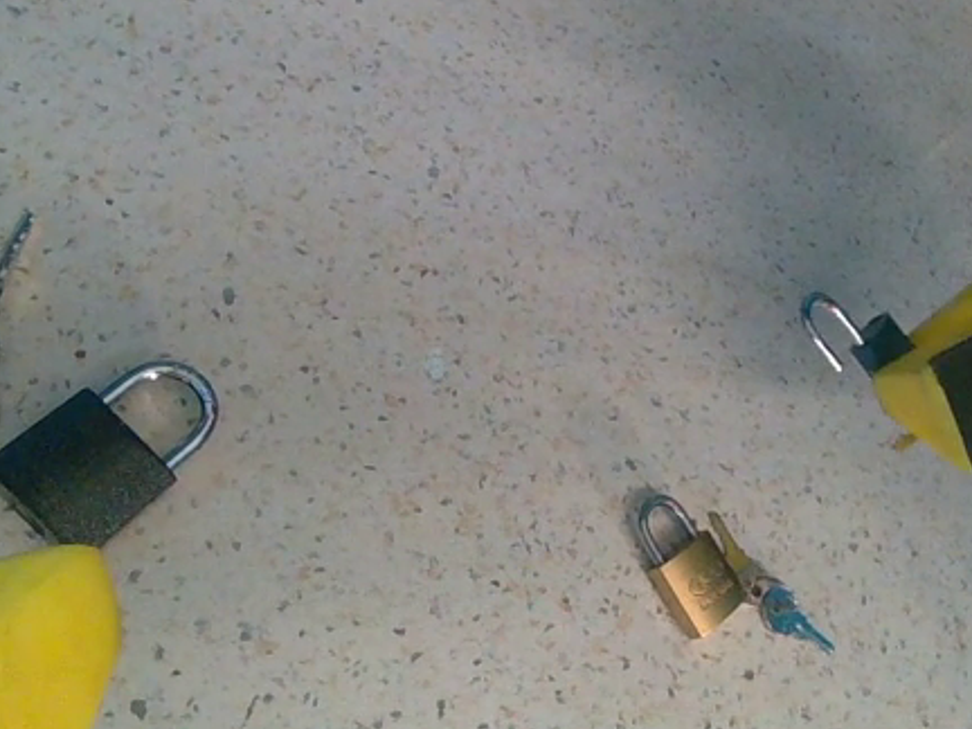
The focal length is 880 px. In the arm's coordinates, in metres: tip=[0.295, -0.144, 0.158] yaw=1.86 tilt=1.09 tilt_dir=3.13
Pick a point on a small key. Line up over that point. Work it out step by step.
Small key: pixel (772, 604)
Going straight down, the gripper lands at: (236, 704)
Offset right in the picture ≈ 0.165 m
Offset up in the picture ≈ 0.039 m
Picture right, in the arm's axes = (cos(yaw), sin(yaw)) = (cos(1.86), sin(1.86)) = (-0.285, 0.958)
Picture up, in the arm's axes = (-sin(yaw), cos(yaw)) = (-0.958, -0.285)
Move = offset right × picture right + offset up × picture up = 0.165 × (-0.285, 0.958) + 0.039 × (-0.958, -0.285) = (-0.084, 0.147) m
New position = tip + move = (0.295, -0.144) + (-0.084, 0.147) = (0.211, 0.003) m
Length of the move = √((-0.084)² + 0.147²) = 0.169 m
Lined up before moving (within 0.02 m)? 0.169 ≥ 0.02, so no
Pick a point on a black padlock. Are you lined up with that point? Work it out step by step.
Black padlock: pixel (84, 469)
Going straight down, the gripper lands at: (236, 704)
Offset right in the picture ≈ -0.046 m
Offset up in the picture ≈ 0.046 m
Picture right, in the arm's axes = (cos(yaw), sin(yaw)) = (cos(1.86), sin(1.86)) = (-0.285, 0.958)
Picture up, in the arm's axes = (-sin(yaw), cos(yaw)) = (-0.958, -0.285)
Move = offset right × picture right + offset up × picture up = -0.046 × (-0.285, 0.958) + 0.046 × (-0.958, -0.285) = (-0.031, -0.057) m
New position = tip + move = (0.295, -0.144) + (-0.031, -0.057) = (0.264, -0.201) m
Length of the move = √((-0.031)² + (-0.057)²) = 0.065 m
Lined up (within 0.02 m)? 0.065 ≥ 0.02, so no
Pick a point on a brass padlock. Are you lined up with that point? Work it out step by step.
Brass padlock: pixel (691, 561)
Going straight down, the gripper lands at: (236, 704)
Offset right in the picture ≈ 0.127 m
Offset up in the picture ≈ 0.047 m
Picture right, in the arm's axes = (cos(yaw), sin(yaw)) = (cos(1.86), sin(1.86)) = (-0.285, 0.958)
Picture up, in the arm's axes = (-sin(yaw), cos(yaw)) = (-0.958, -0.285)
Move = offset right × picture right + offset up × picture up = 0.127 × (-0.285, 0.958) + 0.047 × (-0.958, -0.285) = (-0.081, 0.108) m
New position = tip + move = (0.295, -0.144) + (-0.081, 0.108) = (0.214, -0.036) m
Length of the move = √((-0.081)² + 0.108²) = 0.135 m
Lined up (within 0.02 m)? 0.135 ≥ 0.02, so no
